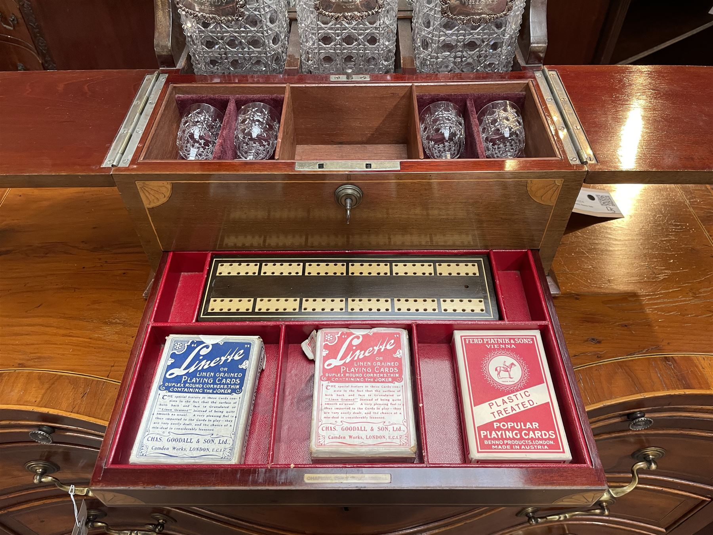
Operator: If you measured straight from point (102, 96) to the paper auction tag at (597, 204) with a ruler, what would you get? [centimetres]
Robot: 37.3 cm.
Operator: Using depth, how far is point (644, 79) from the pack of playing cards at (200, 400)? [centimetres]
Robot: 36.5 cm.
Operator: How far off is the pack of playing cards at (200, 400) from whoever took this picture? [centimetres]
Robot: 38.6 cm.
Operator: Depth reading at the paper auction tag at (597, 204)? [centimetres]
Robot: 51.5 cm.
